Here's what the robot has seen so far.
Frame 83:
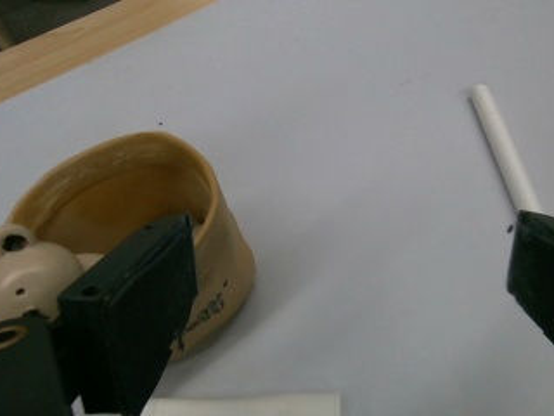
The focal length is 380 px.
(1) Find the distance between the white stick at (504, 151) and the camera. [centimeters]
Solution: About 22 cm.
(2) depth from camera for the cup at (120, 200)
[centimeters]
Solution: Around 18 cm.
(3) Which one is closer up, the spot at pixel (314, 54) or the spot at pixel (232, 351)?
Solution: The spot at pixel (232, 351), I think.
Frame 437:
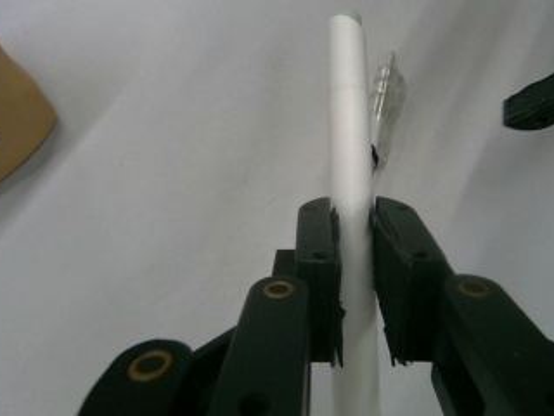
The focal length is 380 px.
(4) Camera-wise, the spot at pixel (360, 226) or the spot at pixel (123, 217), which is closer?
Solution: Should be the spot at pixel (360, 226).
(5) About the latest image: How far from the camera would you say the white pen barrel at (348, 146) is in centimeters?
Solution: 10 cm from the camera.
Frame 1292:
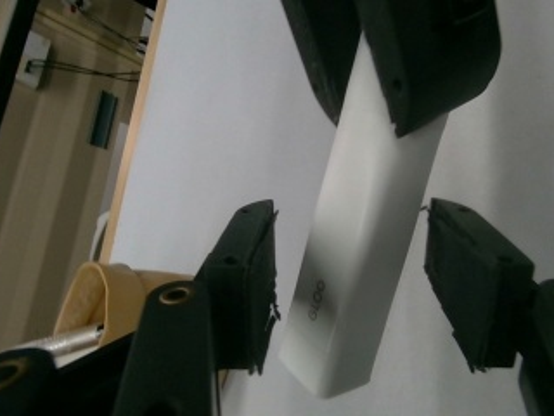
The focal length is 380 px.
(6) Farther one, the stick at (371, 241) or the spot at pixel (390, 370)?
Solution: The spot at pixel (390, 370) is farther.
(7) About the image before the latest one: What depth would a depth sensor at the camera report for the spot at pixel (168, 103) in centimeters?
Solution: It's roughly 19 cm from the lens.
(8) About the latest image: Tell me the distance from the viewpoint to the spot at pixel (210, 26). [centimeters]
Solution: 36 cm, roughly.
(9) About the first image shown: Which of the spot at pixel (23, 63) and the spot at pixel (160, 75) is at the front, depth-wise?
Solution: The spot at pixel (160, 75) is closer to the camera.
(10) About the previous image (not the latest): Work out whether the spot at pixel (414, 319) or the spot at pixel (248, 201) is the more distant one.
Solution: The spot at pixel (248, 201) sits farther back.
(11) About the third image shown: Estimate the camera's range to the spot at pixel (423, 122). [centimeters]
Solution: I'd say 7 cm.
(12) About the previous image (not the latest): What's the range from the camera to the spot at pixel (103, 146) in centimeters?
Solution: 19 cm, roughly.
